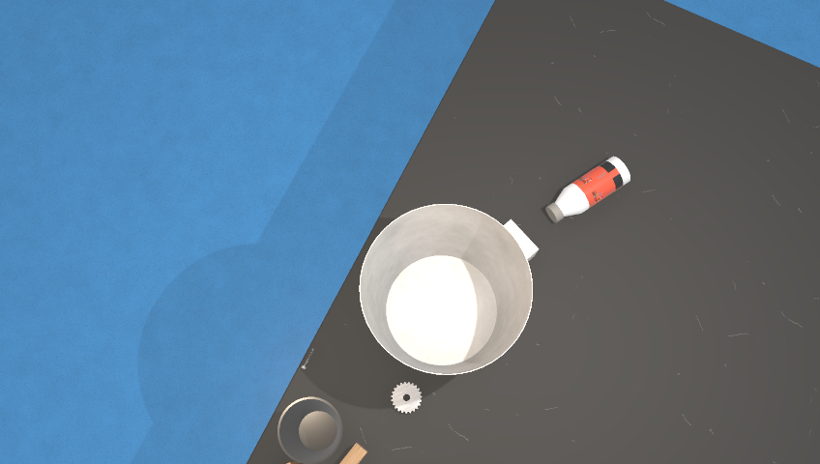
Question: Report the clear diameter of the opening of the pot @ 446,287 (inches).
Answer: 9.0

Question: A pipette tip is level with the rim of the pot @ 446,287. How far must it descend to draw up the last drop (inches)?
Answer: 7.6

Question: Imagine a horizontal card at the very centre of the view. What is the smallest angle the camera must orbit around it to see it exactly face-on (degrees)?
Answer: 15

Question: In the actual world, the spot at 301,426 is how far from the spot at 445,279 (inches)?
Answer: 12.5

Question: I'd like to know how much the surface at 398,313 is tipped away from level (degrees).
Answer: 0

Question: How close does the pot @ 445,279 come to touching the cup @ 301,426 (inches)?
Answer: 4.4

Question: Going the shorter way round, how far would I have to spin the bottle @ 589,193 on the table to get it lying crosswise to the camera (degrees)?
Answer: 34

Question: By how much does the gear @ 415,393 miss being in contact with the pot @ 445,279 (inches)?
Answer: 1.3

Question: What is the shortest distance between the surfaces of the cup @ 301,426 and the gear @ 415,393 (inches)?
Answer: 3.4

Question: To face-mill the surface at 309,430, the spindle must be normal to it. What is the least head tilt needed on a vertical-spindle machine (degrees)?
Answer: 0

